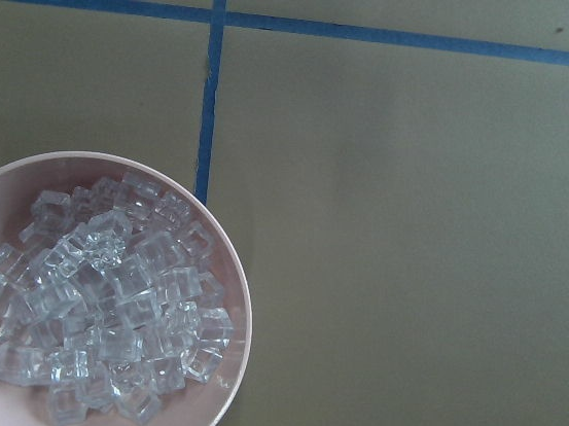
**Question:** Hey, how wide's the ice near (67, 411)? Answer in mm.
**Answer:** Roughly 23 millimeters

